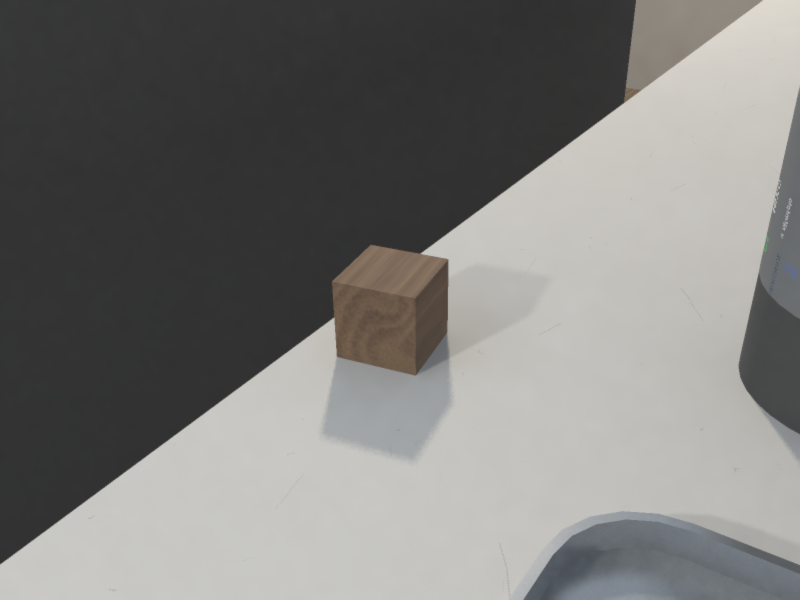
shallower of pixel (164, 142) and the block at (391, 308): The block at (391, 308).
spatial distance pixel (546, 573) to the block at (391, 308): 11.7 cm.
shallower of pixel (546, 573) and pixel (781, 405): Pixel (546, 573).
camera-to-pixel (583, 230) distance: 42.3 cm.
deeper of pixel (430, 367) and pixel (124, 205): Pixel (124, 205).
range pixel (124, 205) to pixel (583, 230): 29.2 cm.
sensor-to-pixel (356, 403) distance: 30.0 cm.
